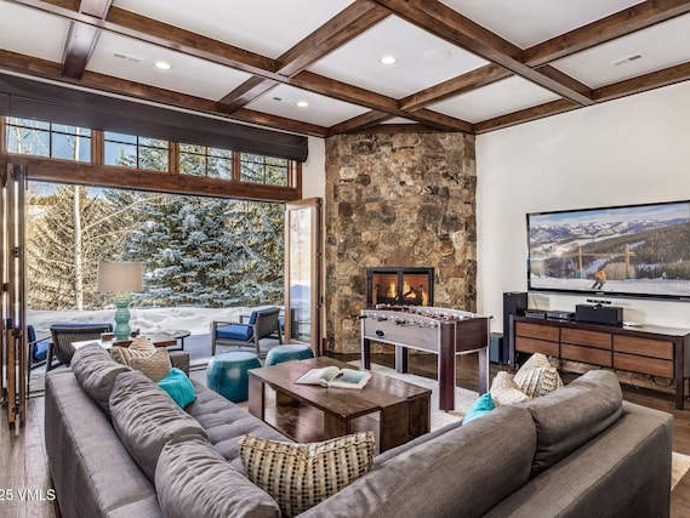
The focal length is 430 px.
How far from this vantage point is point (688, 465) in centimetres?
276

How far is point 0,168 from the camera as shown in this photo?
13.3 ft

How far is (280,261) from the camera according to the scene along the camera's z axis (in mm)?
10303

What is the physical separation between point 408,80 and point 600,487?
13.4ft

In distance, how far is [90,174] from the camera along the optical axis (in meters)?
4.74

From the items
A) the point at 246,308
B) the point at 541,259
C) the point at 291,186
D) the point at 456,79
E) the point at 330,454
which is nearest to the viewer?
the point at 330,454

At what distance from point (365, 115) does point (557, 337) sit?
3.51 meters

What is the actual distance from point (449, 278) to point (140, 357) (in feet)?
14.1

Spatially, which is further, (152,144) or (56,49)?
(152,144)

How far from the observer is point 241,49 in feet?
12.8

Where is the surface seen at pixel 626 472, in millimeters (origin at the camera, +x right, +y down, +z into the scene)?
(1032, 782, 1566)

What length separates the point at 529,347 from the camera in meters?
5.01

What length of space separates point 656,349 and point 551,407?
319cm

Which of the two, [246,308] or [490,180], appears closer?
[490,180]

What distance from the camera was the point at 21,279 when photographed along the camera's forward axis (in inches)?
143

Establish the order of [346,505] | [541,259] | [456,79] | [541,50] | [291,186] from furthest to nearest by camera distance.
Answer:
[291,186]
[541,259]
[456,79]
[541,50]
[346,505]

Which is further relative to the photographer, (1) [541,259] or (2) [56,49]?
(1) [541,259]

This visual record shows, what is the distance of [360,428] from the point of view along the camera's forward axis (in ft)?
10.5

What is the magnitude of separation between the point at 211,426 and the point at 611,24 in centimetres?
396

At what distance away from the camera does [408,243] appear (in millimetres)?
6107

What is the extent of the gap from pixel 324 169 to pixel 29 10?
3727 mm

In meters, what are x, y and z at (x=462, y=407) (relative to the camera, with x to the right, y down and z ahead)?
(1.07, 1.34, 3.93)

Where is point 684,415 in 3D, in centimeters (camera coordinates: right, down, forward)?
(292, 135, 366)
